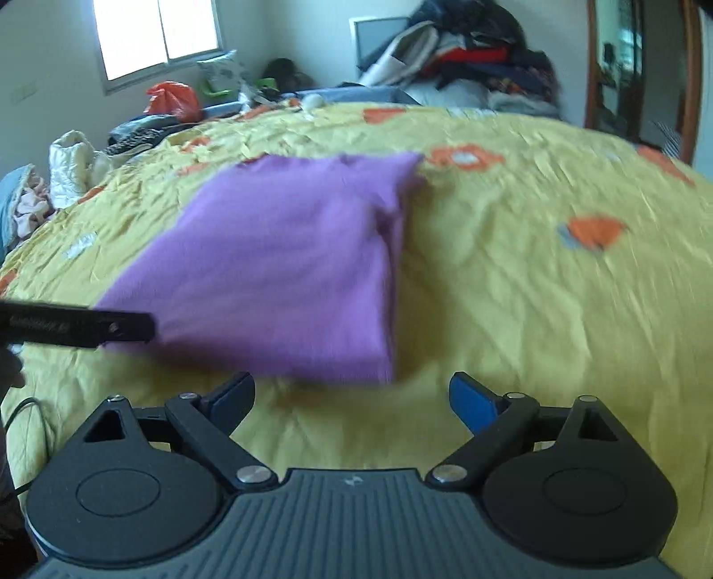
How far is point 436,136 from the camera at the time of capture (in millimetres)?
461

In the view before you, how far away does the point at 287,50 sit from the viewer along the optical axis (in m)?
2.40

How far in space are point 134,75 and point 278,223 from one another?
245.3cm

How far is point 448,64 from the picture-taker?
1.52 metres

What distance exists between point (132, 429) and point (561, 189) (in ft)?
1.29

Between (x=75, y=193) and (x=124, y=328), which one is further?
(x=75, y=193)

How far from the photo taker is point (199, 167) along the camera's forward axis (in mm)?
492

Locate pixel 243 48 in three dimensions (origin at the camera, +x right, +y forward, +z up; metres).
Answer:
(-0.950, 2.157, 2.167)

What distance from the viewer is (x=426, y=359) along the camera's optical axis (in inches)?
6.72

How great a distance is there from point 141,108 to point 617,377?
263.2 cm

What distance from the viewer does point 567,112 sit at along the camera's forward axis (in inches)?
64.15

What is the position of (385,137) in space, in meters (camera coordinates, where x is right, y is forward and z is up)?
(0.050, 0.483, 0.257)

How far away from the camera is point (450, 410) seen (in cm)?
14.6

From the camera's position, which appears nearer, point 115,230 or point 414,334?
point 414,334

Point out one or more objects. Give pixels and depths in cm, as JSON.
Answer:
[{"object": "yellow flowered bedspread", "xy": [534, 311], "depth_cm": 18.1}, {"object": "folded purple garment", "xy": [284, 267], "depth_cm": 21.1}, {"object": "orange bag", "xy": [170, 98], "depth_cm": 125.9}]

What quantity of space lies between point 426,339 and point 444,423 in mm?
52

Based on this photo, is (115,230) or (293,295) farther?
(115,230)

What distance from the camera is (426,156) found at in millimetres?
391
